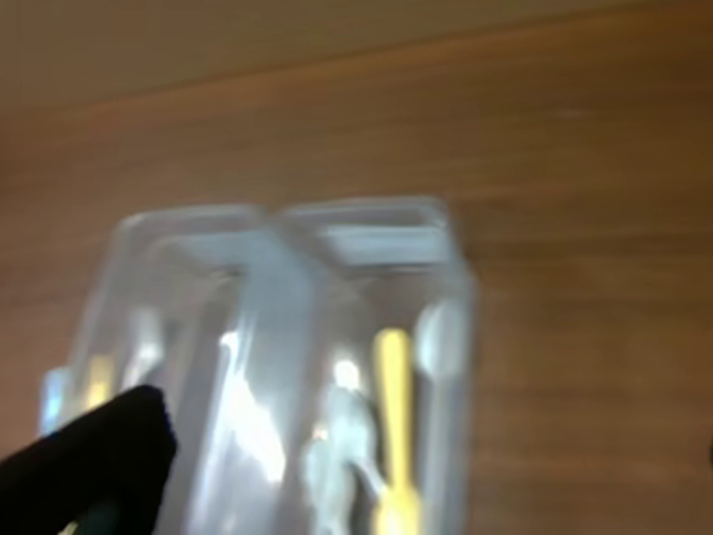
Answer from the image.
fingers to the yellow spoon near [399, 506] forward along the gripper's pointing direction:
19.9 cm
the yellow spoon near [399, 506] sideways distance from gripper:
2.8 cm to the left
